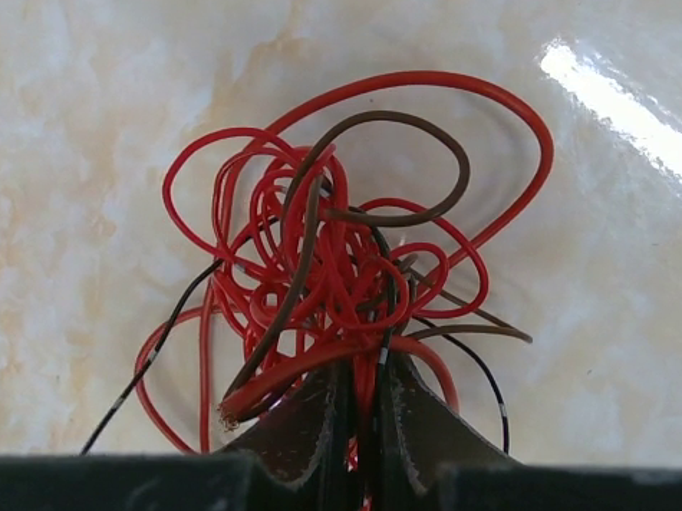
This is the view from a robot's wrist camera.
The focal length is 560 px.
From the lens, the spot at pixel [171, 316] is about 203 millimetres away.
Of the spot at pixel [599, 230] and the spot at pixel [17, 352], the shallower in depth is the spot at pixel [599, 230].
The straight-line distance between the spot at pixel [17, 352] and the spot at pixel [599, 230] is 218 millimetres.
